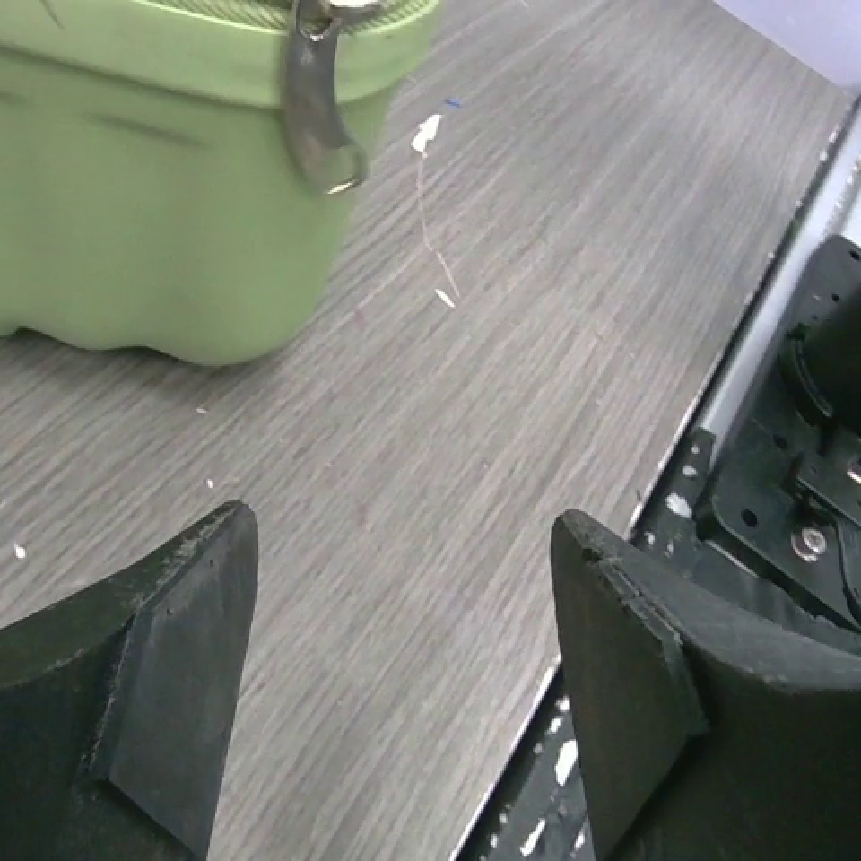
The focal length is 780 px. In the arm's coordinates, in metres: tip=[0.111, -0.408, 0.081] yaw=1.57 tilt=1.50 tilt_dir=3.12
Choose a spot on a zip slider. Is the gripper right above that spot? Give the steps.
Zip slider: at (329, 153)
Spot straight below the gripper: (329, 644)
Gap right in the picture ≈ -0.027 m
Gap up in the picture ≈ 0.056 m
Picture right, in the arm's axes = (cos(yaw), sin(yaw)) = (cos(1.57), sin(1.57)) = (0.001, 1.000)
Picture up, in the arm's axes = (-sin(yaw), cos(yaw)) = (-1.000, 0.001)
Move = gap right × picture right + gap up × picture up = -0.027 × (0.001, 1.000) + 0.056 × (-1.000, 0.001) = (-0.056, -0.027) m
Goal = tip + move = (0.111, -0.408) + (-0.056, -0.027) = (0.055, -0.435) m
Length of the move = √((-0.056)² + (-0.027)²) = 0.062 m
Lined up (within 0.02 m)? 0.062 ≥ 0.02, so no
